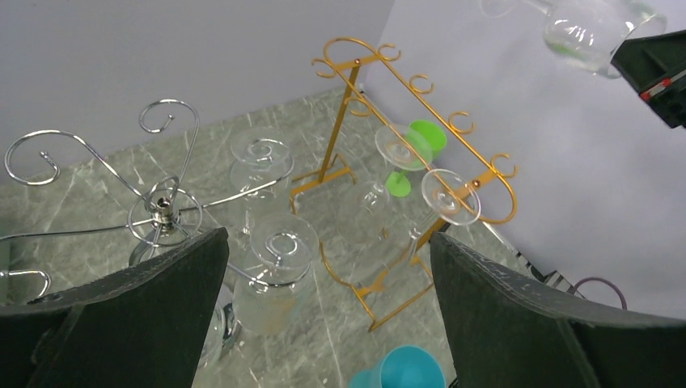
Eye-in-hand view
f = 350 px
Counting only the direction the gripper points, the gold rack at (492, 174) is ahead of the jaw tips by 8.0 in.
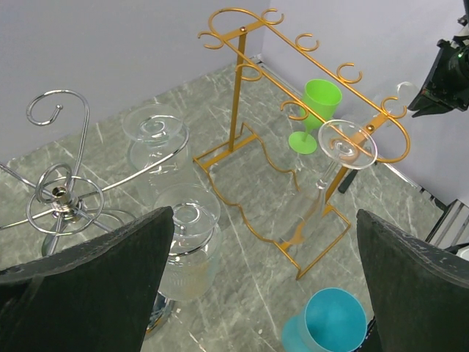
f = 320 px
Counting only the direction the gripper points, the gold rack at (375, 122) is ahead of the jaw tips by 8.7 in.
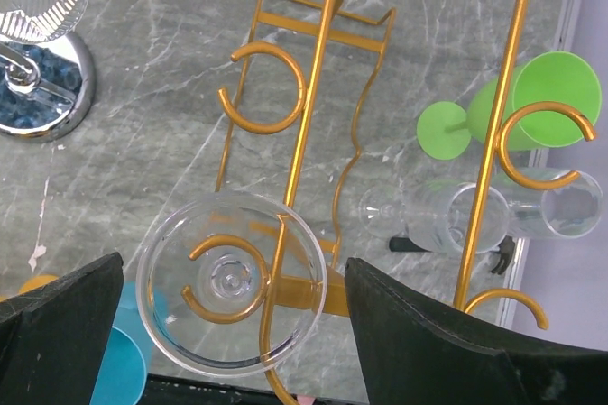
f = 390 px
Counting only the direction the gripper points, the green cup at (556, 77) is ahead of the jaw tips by 9.6 in.
